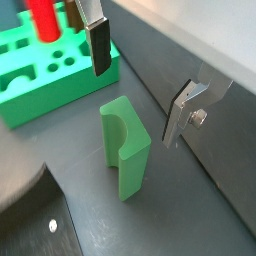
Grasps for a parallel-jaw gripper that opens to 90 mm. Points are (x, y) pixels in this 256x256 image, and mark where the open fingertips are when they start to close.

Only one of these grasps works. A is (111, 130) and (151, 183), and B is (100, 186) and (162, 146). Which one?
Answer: B

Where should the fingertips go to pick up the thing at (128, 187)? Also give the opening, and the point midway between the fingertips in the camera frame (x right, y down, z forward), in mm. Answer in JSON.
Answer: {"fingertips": [[94, 143], [151, 144]], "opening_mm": 71, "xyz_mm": [-2, 15, 194]}

